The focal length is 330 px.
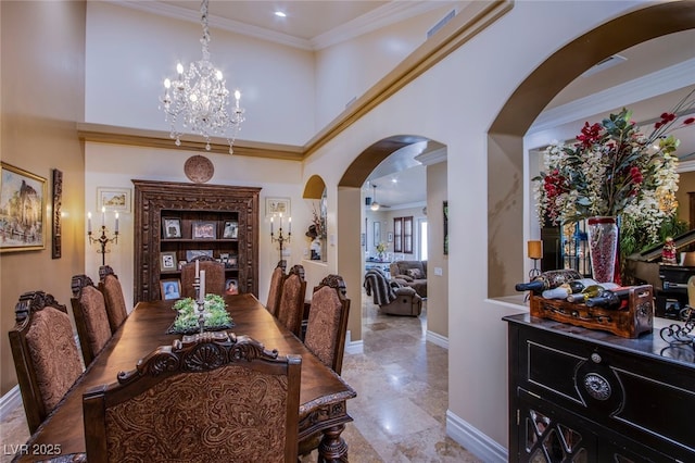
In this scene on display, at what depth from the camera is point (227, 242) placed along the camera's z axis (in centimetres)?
539

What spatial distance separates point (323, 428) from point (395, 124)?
260cm

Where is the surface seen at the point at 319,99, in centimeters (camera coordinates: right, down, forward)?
(-49, -233, 579)

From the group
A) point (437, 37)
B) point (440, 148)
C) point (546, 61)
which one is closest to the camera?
point (546, 61)

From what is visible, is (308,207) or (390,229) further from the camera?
(390,229)

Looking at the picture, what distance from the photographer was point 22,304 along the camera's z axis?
58.6 inches

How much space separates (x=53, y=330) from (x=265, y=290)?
4.07m

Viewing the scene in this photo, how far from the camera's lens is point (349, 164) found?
4.04 meters

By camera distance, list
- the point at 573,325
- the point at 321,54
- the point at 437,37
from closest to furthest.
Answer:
the point at 573,325 → the point at 437,37 → the point at 321,54

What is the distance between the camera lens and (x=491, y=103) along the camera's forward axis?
83.7 inches

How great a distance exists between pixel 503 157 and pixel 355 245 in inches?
98.2

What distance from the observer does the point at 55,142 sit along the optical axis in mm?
3740

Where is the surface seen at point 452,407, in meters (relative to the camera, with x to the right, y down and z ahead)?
(0.79, 1.33, 2.48)

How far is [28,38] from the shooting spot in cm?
312

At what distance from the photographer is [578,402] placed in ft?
4.46

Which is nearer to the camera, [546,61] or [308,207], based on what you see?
[546,61]

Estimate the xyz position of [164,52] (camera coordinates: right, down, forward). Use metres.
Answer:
(-2.82, -2.76, 5.07)

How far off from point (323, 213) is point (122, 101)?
11.4 ft

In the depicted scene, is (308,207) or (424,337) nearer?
(424,337)

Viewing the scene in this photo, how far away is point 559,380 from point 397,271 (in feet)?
26.2

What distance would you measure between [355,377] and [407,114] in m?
2.74

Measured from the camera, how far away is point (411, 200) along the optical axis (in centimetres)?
1252

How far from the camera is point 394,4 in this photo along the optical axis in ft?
12.9
